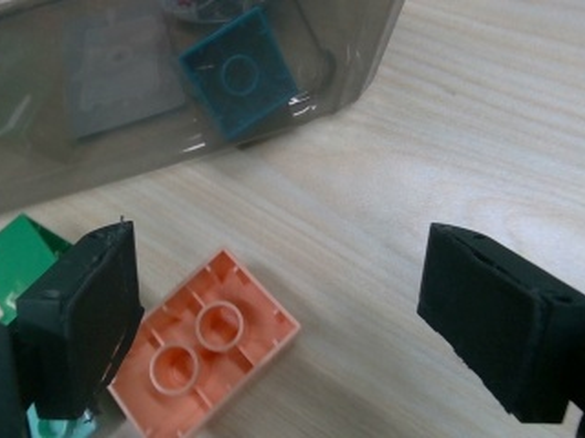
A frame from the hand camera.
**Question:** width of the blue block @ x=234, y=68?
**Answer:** Around 3 cm, I'd say.

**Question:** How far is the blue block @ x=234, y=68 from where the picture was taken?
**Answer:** 13 cm or so.

